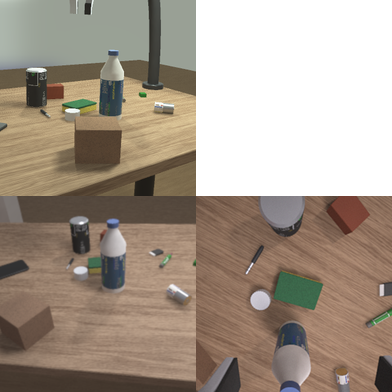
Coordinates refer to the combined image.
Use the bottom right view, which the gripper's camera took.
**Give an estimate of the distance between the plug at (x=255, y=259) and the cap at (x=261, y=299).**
approx 0.088 m

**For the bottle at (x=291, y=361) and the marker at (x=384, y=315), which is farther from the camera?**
The marker sits farther back.

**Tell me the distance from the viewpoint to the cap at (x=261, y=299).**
About 0.374 m.

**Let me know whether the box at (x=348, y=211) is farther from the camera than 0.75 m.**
No

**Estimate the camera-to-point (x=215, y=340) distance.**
Roughly 0.423 m from the viewpoint.

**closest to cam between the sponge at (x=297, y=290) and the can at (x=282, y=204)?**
The can, by the look of it.

